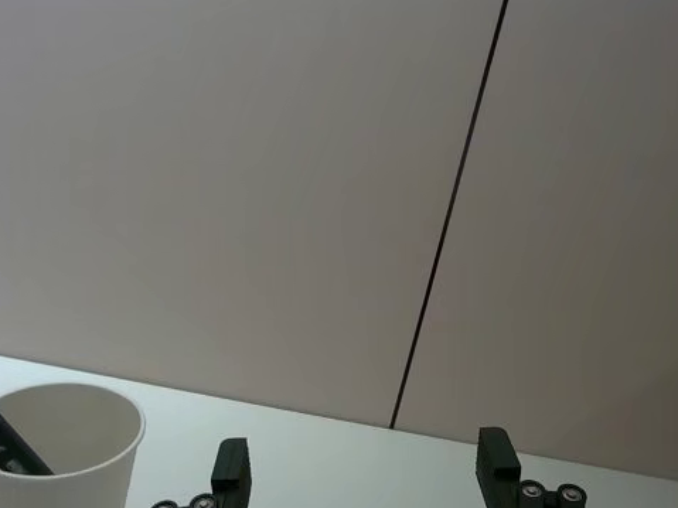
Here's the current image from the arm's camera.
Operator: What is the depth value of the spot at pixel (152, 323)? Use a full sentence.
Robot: The range from the camera to the spot at pixel (152, 323) is 0.536 meters.
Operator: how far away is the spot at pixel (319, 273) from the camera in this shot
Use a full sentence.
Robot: The spot at pixel (319, 273) appears at a camera distance of 0.513 meters.
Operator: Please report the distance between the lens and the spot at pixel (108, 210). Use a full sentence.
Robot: The z-distance from the camera to the spot at pixel (108, 210) is 0.505 meters.
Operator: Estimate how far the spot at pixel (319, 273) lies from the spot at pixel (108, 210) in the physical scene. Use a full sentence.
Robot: The 3D distance between the spot at pixel (108, 210) and the spot at pixel (319, 273) comes to 0.198 meters.
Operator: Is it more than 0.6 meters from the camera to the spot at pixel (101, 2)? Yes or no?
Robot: No
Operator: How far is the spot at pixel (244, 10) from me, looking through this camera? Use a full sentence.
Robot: As far as I can tell, the spot at pixel (244, 10) is 0.452 meters from the camera.
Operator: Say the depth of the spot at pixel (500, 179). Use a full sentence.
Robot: In this image, the depth of the spot at pixel (500, 179) is roughly 0.479 meters.
